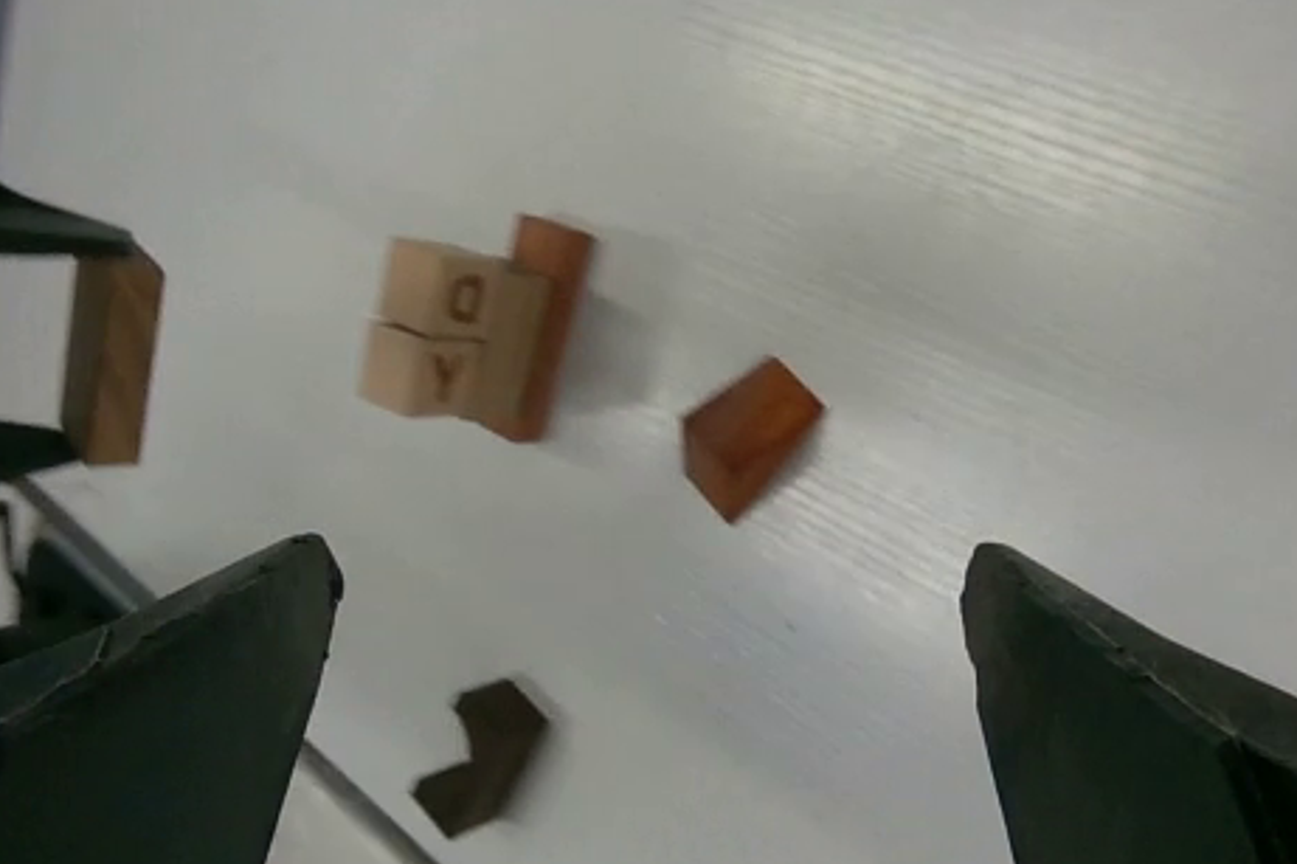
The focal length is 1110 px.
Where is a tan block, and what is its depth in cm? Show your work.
Location: (414, 375)
Endpoints: (362, 362), (476, 385)
Apparent size = sqrt((476 - 362)^2 + (385 - 362)^2) = 116 px
Physical size: about 4.2 cm
Depth = focal length * physical size / apparent size = 1110 * 4.2 / 116 = 40.2 cm
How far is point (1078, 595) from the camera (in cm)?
12.2
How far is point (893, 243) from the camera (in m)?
0.368
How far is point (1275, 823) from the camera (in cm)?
7.0
